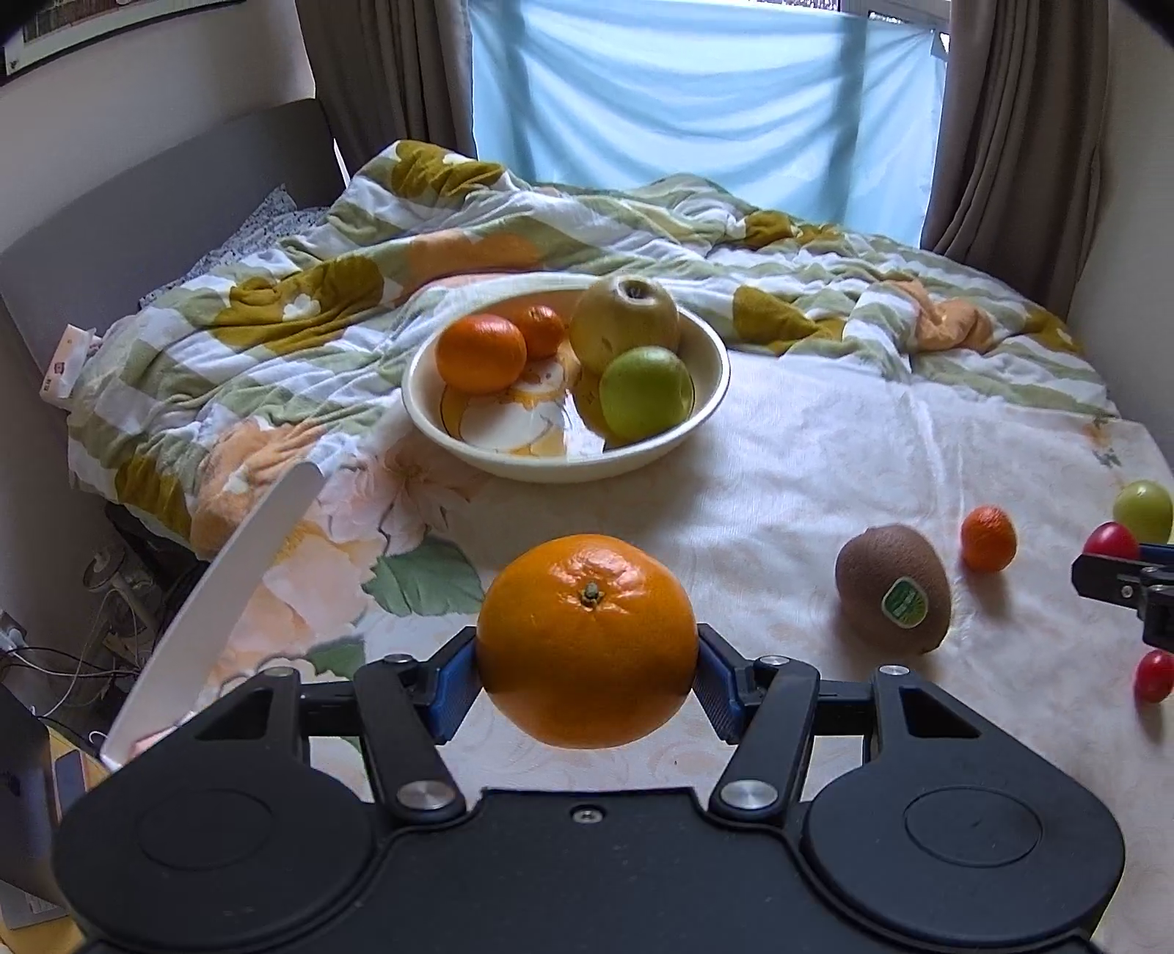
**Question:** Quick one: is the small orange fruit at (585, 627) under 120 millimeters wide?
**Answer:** Yes.

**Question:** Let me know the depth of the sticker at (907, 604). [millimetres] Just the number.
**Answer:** 197

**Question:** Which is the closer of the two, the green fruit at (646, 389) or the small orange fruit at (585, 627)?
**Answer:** small orange fruit

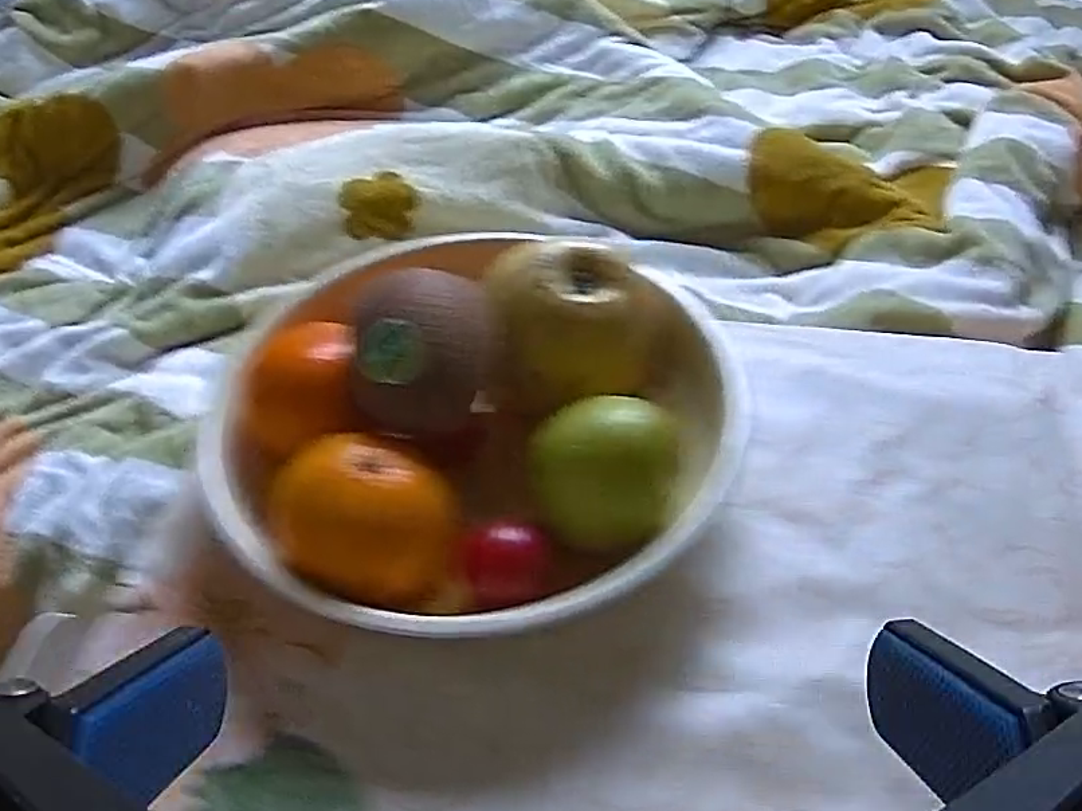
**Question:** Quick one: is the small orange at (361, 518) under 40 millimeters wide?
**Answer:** No.

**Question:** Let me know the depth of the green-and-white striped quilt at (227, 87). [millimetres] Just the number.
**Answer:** 877

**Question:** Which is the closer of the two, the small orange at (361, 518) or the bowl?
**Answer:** small orange

